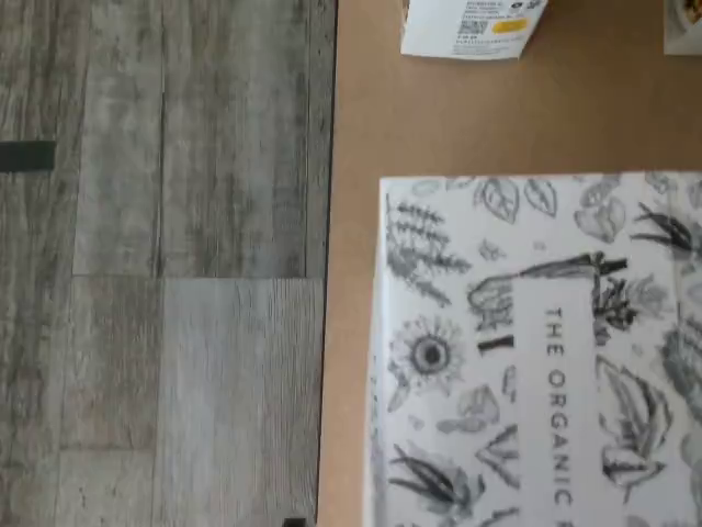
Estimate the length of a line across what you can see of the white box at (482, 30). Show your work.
Actual size ≈ 5.8 cm
Edge pixels: (404, 30), (533, 30)
Size in the image = 533 - 404 = 129 px
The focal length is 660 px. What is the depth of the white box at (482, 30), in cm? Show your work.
Distance = focal length × actual size / size in the image = 660 × 5.8 / 129 = 29.7 cm
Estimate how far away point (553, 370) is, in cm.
12.1
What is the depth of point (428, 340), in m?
0.125
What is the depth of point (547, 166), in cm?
31.9
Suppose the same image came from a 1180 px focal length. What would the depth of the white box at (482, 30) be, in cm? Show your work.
Distance = focal length × actual size / size in the image = 1180 × 5.8 / 129 = 53.1 cm
